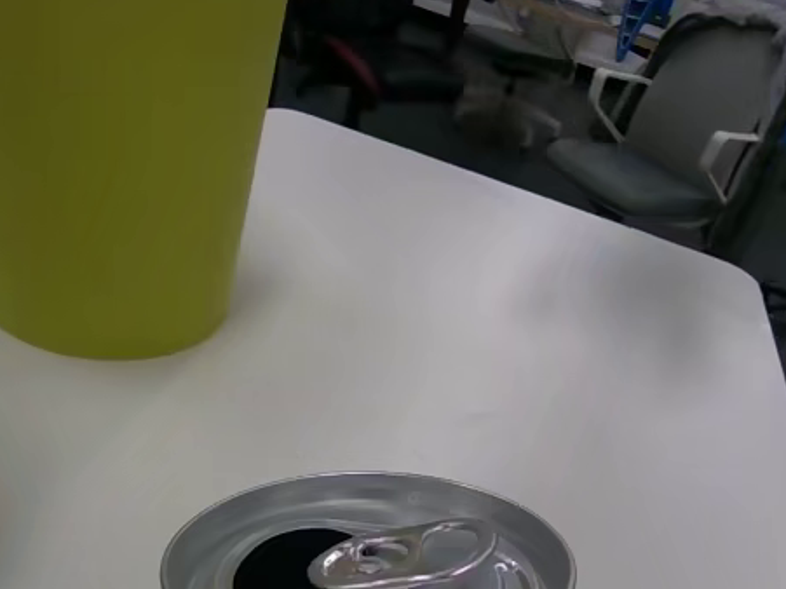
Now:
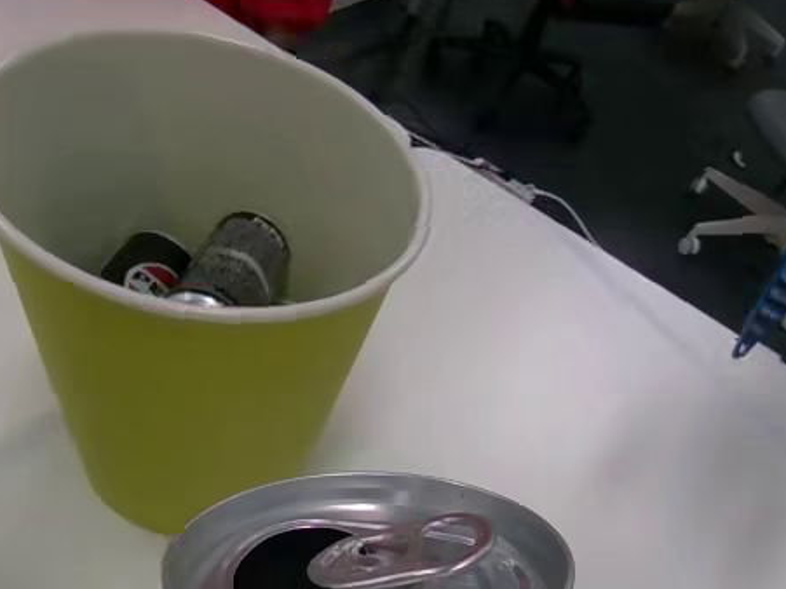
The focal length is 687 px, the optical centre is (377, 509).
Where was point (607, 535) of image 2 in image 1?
[539, 343]
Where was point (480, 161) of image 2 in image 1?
hidden
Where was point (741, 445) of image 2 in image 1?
[633, 283]
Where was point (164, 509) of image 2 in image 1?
[87, 304]
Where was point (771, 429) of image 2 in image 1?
[654, 274]
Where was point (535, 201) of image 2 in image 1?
hidden
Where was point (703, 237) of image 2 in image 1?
hidden
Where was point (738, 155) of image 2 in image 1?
hidden
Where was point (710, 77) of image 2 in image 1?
[508, 157]
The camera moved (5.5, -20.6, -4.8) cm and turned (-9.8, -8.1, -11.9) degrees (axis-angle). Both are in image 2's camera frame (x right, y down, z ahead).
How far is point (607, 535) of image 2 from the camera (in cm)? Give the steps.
In image 1: (539, 343)
Lens distortion: small
Without the rotation = (539, 343) rotated by (9.8, 8.1, 11.9) degrees = (706, 253)
Parallax in y = 253 - 535 = -282 px
Pixels from centre = 253 - 509 = -256 px
Depth = (focal length * move down - pixels from centre * move ahead) / parallax = (687 * (-20.6) - (-256) * (-4.8)) / (-282) = (-14152.2 - 1228.8) / (-282) = -15381 / (-282) = 54.5 cm
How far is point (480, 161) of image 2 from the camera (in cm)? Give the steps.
In image 1: hidden, so can't triangulate
Estimated depth ~ 231.2 cm
